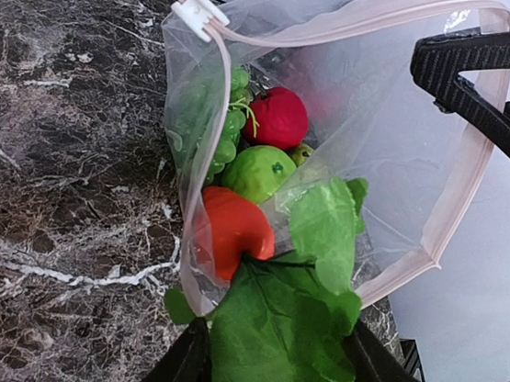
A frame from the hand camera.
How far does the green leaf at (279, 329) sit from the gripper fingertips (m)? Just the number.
0.011
